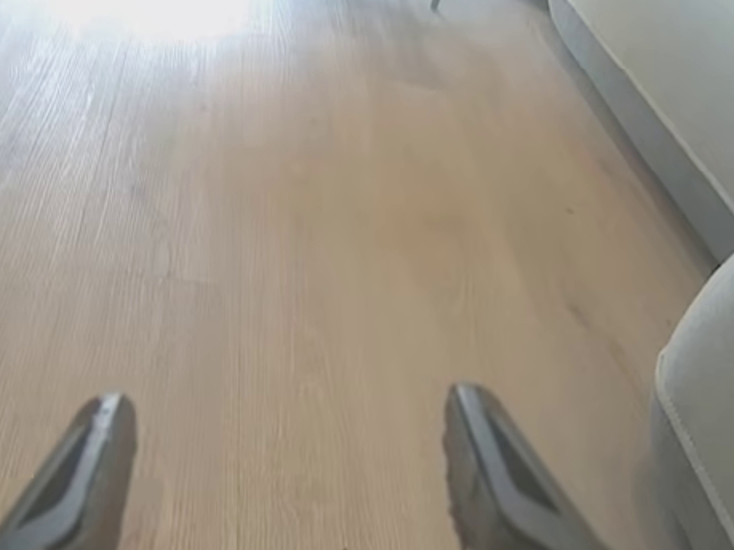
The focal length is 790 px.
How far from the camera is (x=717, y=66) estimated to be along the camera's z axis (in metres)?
1.093

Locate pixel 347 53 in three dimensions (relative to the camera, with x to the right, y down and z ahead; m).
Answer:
(-0.036, -0.383, 1.370)

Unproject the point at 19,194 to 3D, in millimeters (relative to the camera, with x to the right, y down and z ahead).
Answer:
(-399, -94, 874)

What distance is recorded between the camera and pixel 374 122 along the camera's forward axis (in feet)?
3.936

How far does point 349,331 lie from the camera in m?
0.829

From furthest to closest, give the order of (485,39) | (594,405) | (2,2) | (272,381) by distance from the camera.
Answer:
(485,39) → (2,2) → (594,405) → (272,381)

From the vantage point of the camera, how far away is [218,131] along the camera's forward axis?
3.520ft

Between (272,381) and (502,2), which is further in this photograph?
(502,2)

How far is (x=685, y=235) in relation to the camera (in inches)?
45.89

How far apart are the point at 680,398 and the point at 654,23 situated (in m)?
0.778

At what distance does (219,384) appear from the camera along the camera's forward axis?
731 mm

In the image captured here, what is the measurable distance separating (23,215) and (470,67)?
883 mm

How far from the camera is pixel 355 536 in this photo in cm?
64.0

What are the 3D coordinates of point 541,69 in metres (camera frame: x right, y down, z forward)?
(0.324, -0.387, 1.516)

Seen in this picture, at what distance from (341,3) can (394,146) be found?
20.21 inches

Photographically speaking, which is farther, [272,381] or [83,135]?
[83,135]

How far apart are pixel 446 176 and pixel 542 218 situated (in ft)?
0.477

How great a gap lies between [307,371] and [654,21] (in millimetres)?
850

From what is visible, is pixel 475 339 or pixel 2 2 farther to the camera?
pixel 2 2

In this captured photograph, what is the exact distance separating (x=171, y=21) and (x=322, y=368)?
796 mm

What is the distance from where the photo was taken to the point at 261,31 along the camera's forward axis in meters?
1.361

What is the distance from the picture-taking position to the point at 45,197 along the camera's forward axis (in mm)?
881

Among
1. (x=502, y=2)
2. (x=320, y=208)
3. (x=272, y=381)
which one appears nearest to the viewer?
(x=272, y=381)
